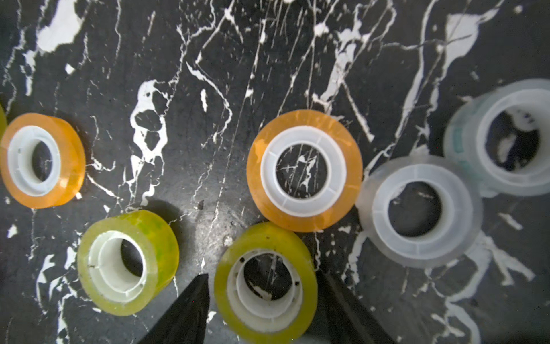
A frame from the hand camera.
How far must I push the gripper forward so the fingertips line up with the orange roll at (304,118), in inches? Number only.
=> 1.2
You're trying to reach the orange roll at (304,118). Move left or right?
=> right
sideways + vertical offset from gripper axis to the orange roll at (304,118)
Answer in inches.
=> right: 0.7; up: 2.7
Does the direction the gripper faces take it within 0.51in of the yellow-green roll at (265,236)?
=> no
